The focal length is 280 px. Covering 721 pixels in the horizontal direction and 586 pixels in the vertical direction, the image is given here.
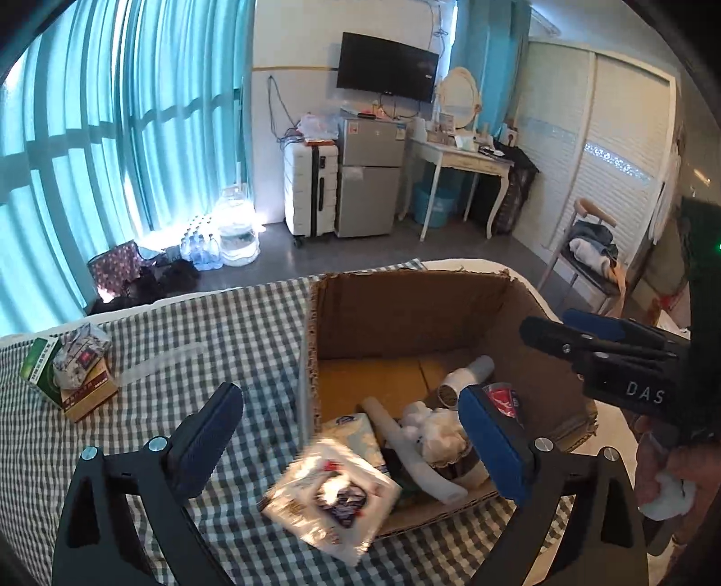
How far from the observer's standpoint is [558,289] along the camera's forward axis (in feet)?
5.427

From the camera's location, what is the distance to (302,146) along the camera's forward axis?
129.6cm

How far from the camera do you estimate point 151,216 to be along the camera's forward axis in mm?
1552

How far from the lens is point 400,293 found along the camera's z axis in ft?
0.976

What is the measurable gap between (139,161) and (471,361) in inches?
83.56

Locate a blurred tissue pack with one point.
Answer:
(334, 487)

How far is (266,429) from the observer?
291mm

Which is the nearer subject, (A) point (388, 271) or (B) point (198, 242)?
(A) point (388, 271)

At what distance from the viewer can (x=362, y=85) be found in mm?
1354

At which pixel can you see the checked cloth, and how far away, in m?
(203,325), 0.383 m

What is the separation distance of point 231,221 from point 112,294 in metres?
0.798

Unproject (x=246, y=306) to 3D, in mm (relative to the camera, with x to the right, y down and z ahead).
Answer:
(-162, -3, 413)

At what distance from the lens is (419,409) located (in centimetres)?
26.8

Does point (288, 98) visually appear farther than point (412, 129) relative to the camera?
No

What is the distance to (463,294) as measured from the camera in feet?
1.032

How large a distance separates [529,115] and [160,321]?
2747 mm

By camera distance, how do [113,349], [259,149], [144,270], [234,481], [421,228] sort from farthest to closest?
[421,228] → [259,149] → [144,270] → [113,349] → [234,481]

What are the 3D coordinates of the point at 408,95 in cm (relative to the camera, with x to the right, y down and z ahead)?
(39.3, -145.3, 145.9)

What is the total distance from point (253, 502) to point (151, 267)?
5.001 feet
